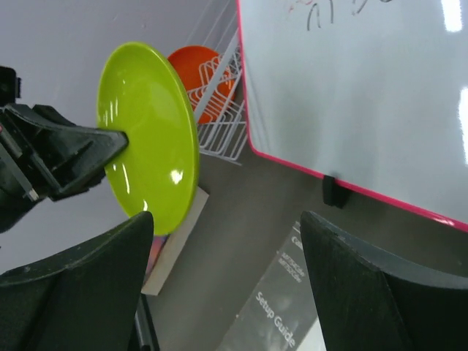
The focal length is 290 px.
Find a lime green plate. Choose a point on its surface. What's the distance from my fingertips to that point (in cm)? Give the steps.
Where the fingertips would meet: at (226, 216), depth ≈ 14.9 cm
Lime green plate: at (143, 102), depth ≈ 23.7 cm
Forward = object depth - fingertip depth = 23.7 - 14.9 = 8.8 cm
Right of the fingertips ≈ -7.1 cm
Down from the fingertips ≈ -8.3 cm
Distance = sqrt(forward^2 + right^2 + down^2) = sqrt(8.8^2 + (-7.1)^2 + (-8.3)^2) = 14.0 cm
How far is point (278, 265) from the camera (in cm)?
32.3
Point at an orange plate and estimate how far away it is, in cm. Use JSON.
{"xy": [186, 60], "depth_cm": 56.2}
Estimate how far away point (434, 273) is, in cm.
7.4
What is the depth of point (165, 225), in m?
0.219
